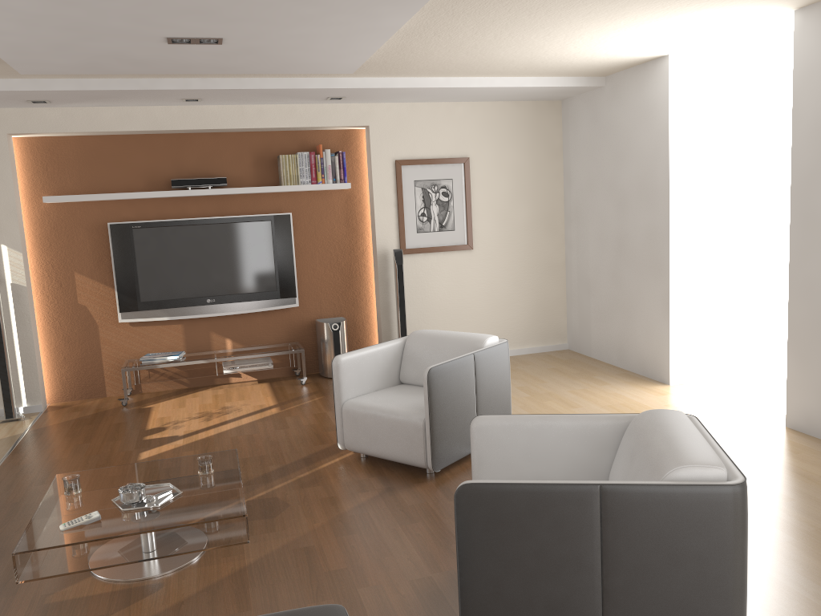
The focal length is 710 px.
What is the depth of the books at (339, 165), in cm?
667.1
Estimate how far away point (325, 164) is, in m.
6.62
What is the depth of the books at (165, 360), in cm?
628.0
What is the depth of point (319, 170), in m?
6.59
